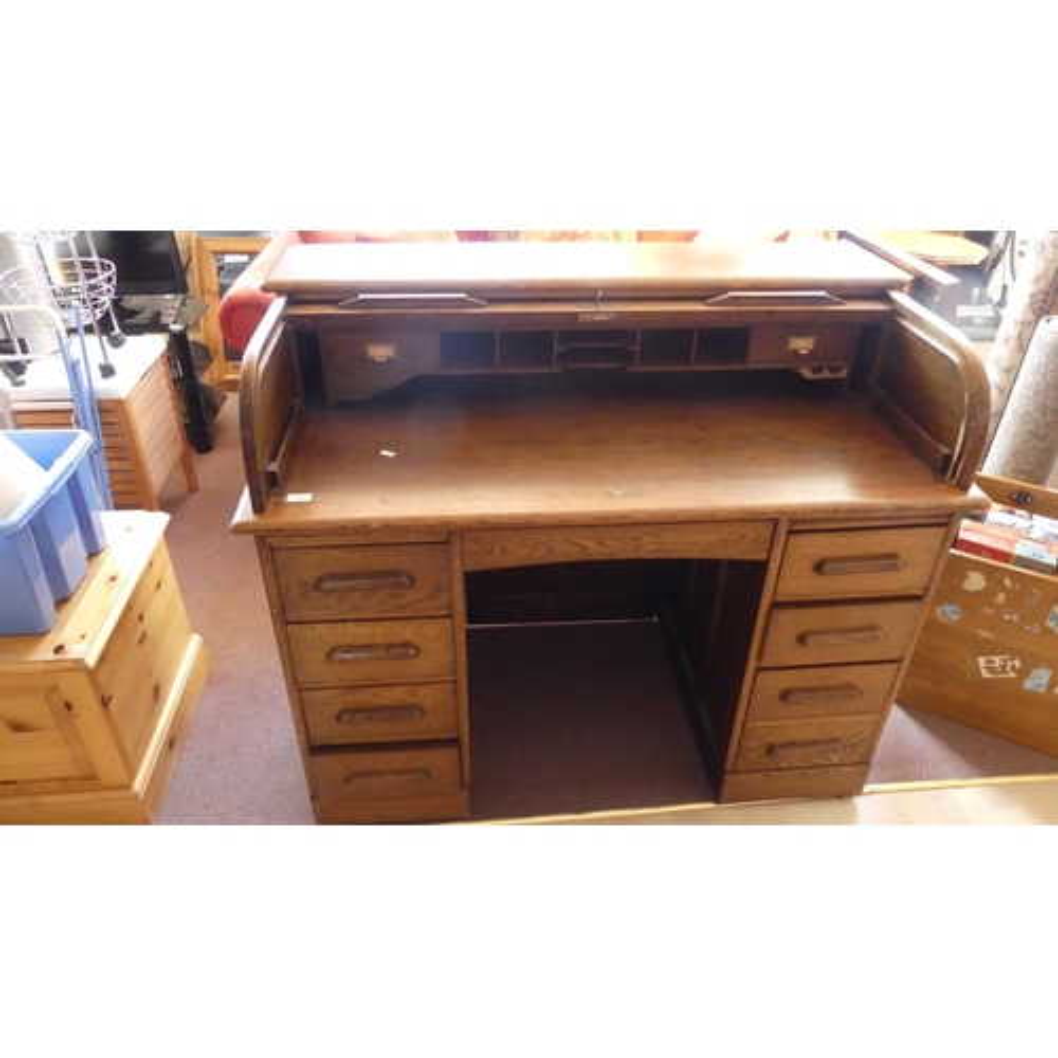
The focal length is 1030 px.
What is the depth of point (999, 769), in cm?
244.8
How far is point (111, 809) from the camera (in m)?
2.214
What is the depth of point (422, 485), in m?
1.903
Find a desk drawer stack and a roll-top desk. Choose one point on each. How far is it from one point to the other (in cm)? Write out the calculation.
Desk drawer stack: at (373, 676), depth ≈ 203.3 cm
Roll-top desk: at (589, 470), depth ≈ 195.7 cm
Offset across the image ≈ 58.4 cm
Depth offset = 203.3 - 195.7 = 7.6 cm
Straight-line distance = sqrt(offset across the image^2 + depth offset^2) = sqrt(58.4^2 + 7.6^2) = 58.9 cm
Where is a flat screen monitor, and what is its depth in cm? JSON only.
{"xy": [140, 261], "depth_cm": 368.0}
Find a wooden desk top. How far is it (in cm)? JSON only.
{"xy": [597, 455], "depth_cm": 200.8}
